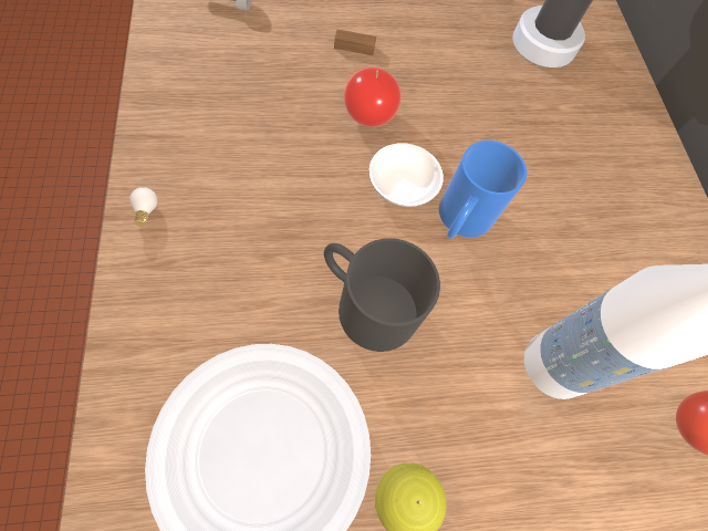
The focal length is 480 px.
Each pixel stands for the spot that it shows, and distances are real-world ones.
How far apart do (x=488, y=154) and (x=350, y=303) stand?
252mm

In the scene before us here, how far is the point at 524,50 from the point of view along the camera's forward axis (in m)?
0.732

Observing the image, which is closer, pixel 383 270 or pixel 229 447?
pixel 229 447

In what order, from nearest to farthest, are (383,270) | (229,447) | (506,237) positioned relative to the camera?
(229,447) → (383,270) → (506,237)

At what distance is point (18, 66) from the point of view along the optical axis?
67.85 inches

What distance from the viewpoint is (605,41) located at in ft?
2.563

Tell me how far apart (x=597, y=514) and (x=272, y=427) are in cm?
33.6

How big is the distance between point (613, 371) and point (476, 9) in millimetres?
627

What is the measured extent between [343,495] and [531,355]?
24.6 cm

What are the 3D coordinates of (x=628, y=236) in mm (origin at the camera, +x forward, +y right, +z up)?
(625, 357, 38)

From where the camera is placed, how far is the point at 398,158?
0.627 metres

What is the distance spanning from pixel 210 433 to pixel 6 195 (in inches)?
57.92

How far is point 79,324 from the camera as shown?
53.69 inches

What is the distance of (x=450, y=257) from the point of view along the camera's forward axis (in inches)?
22.99

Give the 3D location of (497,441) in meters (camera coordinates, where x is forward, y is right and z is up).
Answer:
(0.499, 0.149, -0.183)

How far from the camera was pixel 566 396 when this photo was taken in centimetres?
51.1

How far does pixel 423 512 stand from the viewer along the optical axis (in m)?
0.410

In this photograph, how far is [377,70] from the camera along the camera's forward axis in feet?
1.996

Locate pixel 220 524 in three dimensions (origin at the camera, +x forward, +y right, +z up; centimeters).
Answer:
(43.4, -12.1, -23.6)

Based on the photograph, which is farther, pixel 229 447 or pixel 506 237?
pixel 506 237

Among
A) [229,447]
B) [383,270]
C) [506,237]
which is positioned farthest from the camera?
[506,237]

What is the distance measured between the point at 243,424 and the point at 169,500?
91 millimetres
